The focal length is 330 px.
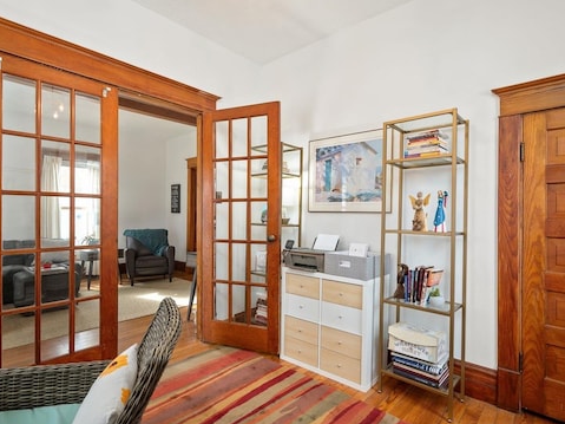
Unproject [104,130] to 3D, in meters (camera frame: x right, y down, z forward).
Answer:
(-1.35, -0.61, 2.52)

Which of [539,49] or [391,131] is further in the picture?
[391,131]

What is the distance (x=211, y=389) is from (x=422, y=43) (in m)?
2.96

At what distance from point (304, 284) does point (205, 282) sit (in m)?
1.04

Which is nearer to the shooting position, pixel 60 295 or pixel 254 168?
pixel 60 295

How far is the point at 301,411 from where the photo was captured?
202 centimetres

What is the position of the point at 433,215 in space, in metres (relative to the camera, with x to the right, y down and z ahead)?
(1.11, 0.03, 2.44)

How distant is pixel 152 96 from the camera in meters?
2.82

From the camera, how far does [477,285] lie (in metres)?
2.25

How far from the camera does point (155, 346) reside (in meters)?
1.06

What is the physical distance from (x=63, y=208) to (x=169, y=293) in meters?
2.94

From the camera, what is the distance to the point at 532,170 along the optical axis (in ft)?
6.74

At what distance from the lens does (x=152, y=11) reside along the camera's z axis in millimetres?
2809

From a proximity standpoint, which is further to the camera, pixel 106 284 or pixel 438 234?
pixel 106 284

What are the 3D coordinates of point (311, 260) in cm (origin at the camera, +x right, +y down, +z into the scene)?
(24, 39, 266)

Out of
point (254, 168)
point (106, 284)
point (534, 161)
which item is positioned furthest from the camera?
point (254, 168)

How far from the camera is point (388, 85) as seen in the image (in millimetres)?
2697

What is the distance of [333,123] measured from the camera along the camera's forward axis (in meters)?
3.01

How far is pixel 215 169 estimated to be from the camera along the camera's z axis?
3168 millimetres

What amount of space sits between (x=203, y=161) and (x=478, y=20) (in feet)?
7.93

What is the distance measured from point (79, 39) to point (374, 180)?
2.42 metres

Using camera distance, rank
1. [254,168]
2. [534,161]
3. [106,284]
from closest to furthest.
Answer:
[534,161], [106,284], [254,168]

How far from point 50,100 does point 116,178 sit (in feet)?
2.14
